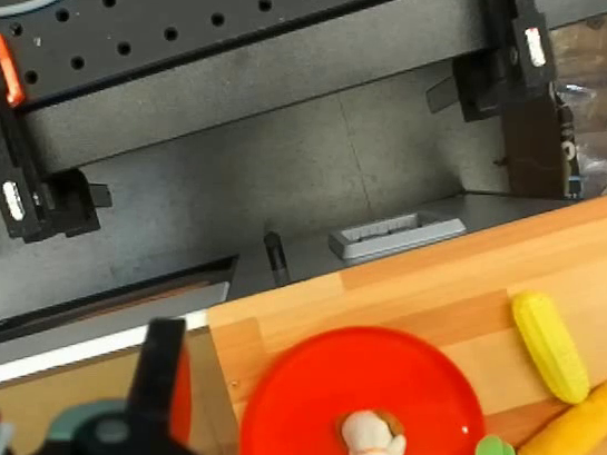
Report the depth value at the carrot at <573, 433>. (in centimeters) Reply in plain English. The camera's distance to the carrot at <573, 433> comes out to 60.4cm.
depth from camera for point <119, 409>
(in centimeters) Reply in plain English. Point <119, 409> appears at a camera distance of 11.5cm.
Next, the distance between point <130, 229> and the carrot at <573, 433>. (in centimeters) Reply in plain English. The distance from point <130, 229> to the carrot at <573, 433> is 90.2cm.
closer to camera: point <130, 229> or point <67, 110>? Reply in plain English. When point <130, 229> and point <67, 110> are compared by distance to the camera, the closer is point <67, 110>.
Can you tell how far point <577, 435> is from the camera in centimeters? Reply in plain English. The estimated depth of point <577, 435> from the camera is 60.2cm.
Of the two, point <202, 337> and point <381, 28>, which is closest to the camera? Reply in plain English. Between point <202, 337> and point <381, 28>, the one closer to the camera is point <381, 28>.
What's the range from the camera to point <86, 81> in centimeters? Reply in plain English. Along the camera's viewing axis, point <86, 81> is 46.3cm out.
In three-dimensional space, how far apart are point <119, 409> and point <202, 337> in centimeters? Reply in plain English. distance from point <119, 409> to point <202, 337> is roughly 57.7cm
